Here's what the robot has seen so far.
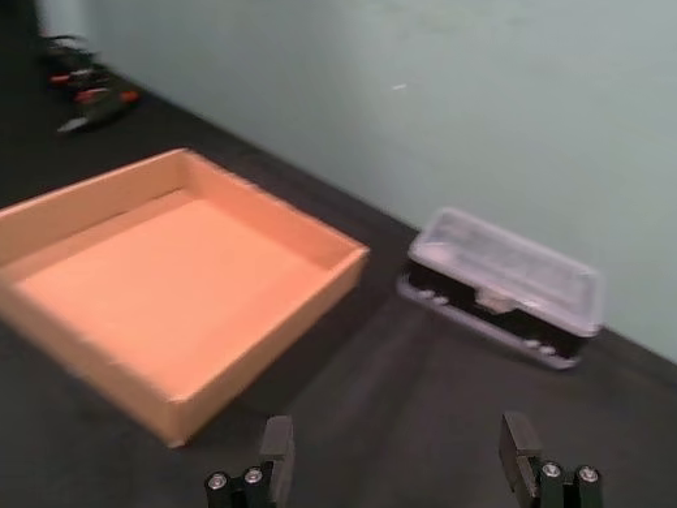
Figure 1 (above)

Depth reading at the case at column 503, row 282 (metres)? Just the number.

0.408

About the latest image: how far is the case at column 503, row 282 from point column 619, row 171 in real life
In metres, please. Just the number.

0.360

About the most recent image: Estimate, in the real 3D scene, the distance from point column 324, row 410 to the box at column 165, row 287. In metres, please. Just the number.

0.152

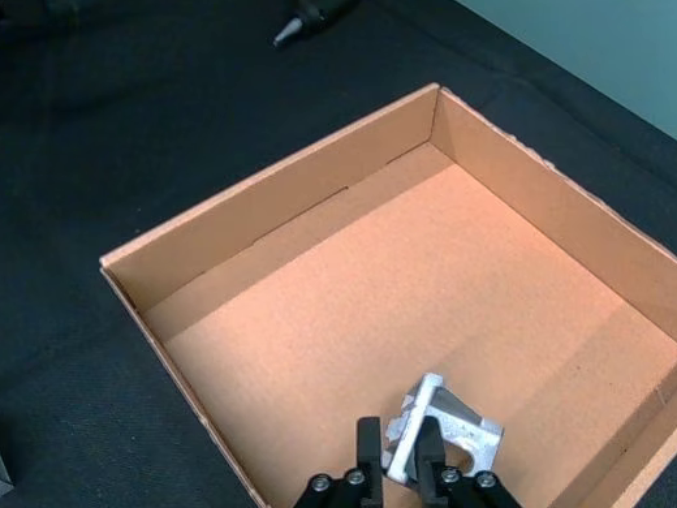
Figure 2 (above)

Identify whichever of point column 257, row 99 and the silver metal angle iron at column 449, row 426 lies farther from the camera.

point column 257, row 99

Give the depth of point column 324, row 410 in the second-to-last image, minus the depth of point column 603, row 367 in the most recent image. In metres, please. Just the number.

0.095

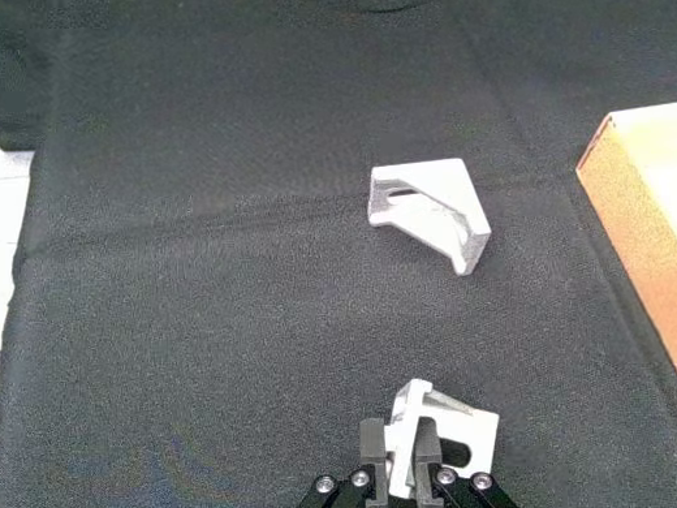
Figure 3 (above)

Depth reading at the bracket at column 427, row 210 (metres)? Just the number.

0.230

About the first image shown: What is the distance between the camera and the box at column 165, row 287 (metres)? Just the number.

0.385

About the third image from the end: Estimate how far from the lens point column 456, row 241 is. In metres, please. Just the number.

0.437

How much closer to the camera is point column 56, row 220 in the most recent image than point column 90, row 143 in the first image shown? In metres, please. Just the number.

0.279

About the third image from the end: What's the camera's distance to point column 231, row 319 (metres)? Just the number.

0.372

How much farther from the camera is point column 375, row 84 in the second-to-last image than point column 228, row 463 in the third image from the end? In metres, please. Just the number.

0.066

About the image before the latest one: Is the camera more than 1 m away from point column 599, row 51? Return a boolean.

false

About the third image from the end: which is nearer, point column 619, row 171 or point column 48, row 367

point column 48, row 367

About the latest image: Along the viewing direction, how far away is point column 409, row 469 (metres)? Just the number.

0.144

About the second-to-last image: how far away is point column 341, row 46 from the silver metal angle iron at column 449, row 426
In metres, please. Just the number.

0.304

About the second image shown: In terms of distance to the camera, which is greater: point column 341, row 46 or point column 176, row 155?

point column 341, row 46

